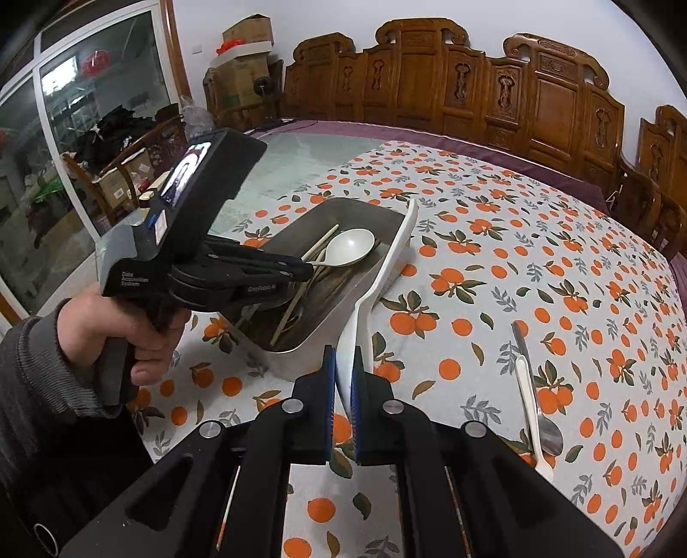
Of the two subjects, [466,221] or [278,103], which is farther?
[278,103]

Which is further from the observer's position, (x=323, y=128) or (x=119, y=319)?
(x=323, y=128)

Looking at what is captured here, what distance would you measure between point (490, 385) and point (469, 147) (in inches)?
42.39

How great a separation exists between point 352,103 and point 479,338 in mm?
1571

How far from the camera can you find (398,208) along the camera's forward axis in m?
0.395

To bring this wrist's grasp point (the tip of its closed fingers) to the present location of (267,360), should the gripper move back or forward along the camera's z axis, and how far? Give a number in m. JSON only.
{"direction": "forward", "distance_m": 0.076}

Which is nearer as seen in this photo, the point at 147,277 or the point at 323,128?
the point at 147,277

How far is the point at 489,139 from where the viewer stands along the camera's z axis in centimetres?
92.9

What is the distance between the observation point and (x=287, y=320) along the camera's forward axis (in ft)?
0.835

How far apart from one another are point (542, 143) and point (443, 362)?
46.61 inches

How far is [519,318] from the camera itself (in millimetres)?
235

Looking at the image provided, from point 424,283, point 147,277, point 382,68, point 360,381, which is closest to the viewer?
point 360,381

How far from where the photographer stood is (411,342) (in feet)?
0.777

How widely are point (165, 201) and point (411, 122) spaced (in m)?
1.377

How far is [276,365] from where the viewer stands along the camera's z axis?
8.00 inches

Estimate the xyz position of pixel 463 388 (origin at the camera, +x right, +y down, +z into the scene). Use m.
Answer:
(0.104, 0.085, 0.198)

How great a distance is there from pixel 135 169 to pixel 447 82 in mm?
1757

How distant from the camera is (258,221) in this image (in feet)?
1.366

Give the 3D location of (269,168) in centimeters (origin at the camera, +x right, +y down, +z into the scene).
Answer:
(-18.3, -30.9, 60.8)

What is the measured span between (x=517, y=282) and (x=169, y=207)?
34.4 centimetres

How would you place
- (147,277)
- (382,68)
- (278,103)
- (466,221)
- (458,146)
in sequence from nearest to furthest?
(147,277), (466,221), (458,146), (382,68), (278,103)

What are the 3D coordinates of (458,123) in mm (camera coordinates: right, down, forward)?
(555, -790, 990)

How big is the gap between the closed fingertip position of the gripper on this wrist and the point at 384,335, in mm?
123

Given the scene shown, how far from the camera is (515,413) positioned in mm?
172

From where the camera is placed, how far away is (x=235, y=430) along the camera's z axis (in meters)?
0.066

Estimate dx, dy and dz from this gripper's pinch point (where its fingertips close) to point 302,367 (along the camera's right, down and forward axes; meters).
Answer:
(-0.033, 0.027, 0.079)

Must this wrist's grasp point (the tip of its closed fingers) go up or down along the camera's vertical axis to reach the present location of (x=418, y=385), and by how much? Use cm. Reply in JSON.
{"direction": "down", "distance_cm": 4.4}
